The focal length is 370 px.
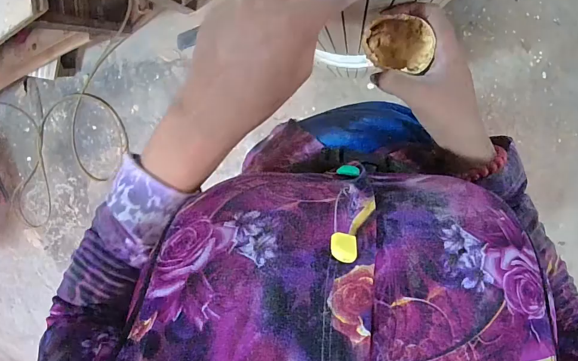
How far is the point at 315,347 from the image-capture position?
5.74 inches

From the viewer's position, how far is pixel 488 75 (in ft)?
3.504

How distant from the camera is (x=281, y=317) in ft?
0.504

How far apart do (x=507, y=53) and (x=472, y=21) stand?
6.20 inches

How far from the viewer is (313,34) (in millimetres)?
203

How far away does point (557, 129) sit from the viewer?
106.2 centimetres

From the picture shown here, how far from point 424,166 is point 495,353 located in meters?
0.175

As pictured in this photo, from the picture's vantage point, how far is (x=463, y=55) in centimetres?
25.8

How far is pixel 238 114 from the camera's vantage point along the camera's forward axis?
0.221m

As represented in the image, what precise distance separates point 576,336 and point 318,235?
26.2 centimetres

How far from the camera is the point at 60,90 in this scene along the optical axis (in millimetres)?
1301

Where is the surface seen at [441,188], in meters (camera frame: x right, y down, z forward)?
(0.088, 0.002, 0.200)

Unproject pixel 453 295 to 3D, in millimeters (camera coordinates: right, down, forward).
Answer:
(78, 50, 154)

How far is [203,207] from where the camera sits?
0.697ft

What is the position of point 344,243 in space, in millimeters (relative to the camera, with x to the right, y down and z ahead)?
(26, 29, 171)

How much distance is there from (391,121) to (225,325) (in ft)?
0.791

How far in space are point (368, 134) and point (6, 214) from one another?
6.161 ft

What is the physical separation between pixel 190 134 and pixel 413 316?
0.546 ft
